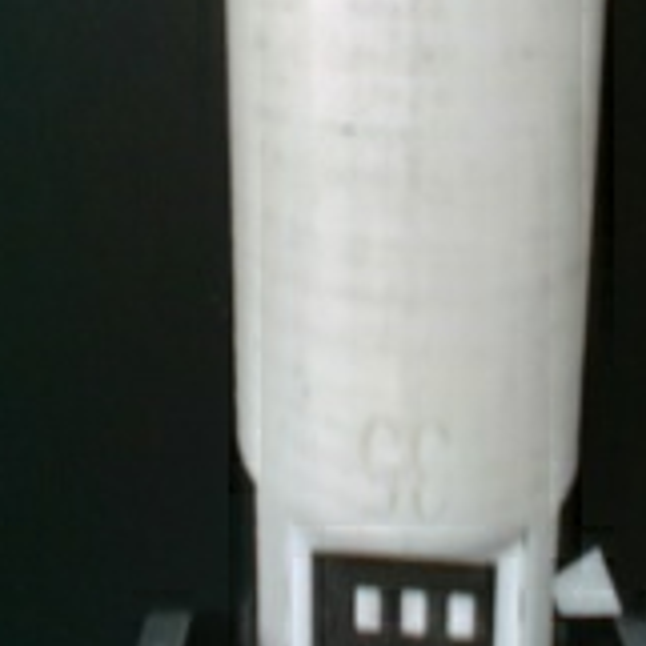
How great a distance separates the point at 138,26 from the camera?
0.424 feet

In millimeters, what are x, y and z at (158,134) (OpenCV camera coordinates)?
(-33, -22, 131)

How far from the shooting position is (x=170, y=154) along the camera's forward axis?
130mm

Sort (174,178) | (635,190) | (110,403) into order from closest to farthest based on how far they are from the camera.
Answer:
(635,190)
(174,178)
(110,403)

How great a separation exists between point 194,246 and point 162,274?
0.011m

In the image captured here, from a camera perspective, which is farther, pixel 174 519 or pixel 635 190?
pixel 174 519

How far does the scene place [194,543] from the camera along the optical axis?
5.76 inches

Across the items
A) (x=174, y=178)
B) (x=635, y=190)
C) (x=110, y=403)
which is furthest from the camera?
(x=110, y=403)

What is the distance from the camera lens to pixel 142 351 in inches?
5.69

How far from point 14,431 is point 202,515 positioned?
66 millimetres

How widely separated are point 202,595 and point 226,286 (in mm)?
45

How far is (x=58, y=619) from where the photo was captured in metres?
0.182

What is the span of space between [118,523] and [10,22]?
7.0 centimetres

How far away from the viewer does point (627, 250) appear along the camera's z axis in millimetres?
103

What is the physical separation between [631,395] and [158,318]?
0.095 m

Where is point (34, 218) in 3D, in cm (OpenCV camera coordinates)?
(-6.9, -1.4, 15.7)

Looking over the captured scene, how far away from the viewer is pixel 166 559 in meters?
0.152

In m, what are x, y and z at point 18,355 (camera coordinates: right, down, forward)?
(-0.079, 0.005, 0.171)

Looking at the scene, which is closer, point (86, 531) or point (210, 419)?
point (210, 419)

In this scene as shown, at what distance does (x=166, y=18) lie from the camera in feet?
0.410

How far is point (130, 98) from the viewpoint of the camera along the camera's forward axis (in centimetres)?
13.4
